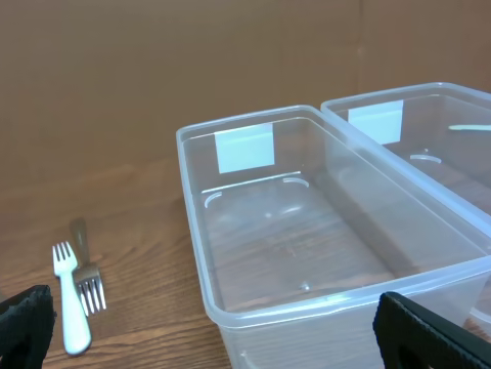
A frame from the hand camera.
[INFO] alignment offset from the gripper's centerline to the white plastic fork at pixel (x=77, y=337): 12 centimetres left; 17 centimetres down
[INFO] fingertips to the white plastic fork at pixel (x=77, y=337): 25 centimetres
